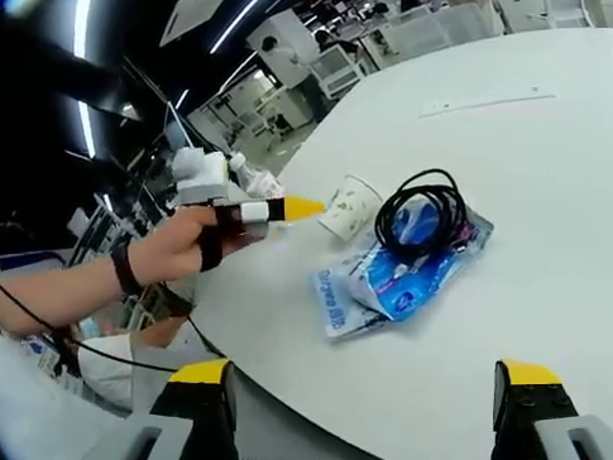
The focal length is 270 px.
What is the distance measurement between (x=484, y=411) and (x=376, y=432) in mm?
100

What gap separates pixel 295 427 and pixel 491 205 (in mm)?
347

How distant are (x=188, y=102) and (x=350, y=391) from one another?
581.5 cm

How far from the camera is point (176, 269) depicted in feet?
0.96

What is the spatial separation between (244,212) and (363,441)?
272mm

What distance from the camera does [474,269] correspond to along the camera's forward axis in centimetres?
22.5

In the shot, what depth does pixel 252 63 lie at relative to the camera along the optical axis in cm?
434.3

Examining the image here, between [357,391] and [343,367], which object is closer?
[357,391]

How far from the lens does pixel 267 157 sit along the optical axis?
4.46m

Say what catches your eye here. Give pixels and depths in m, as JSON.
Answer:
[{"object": "cup", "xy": [348, 209], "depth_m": 0.355}, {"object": "packet", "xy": [389, 278], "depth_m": 0.266}]

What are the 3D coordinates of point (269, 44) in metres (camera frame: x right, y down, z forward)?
(-0.685, -2.752, 3.288)

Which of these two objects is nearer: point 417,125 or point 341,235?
point 341,235

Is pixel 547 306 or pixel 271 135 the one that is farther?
pixel 271 135

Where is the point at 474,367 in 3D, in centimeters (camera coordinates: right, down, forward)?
(13.5, 11.4, 16.7)

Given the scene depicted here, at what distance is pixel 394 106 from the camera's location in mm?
624

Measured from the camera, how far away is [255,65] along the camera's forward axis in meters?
4.34

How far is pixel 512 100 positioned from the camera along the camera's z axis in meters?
0.34

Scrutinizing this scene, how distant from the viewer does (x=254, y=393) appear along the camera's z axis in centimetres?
31.8
